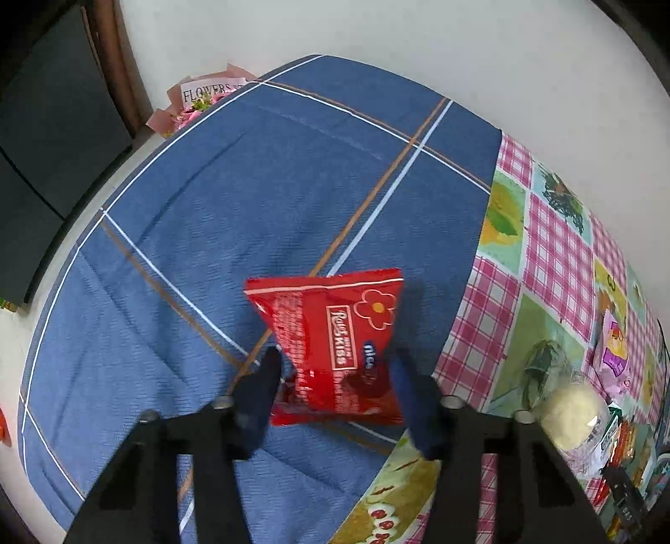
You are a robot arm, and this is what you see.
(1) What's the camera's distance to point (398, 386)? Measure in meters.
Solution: 0.090 metres
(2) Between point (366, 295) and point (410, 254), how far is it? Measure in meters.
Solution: 0.073 metres
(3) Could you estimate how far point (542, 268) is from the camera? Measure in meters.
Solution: 0.177 metres
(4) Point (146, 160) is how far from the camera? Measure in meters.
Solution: 0.180 metres
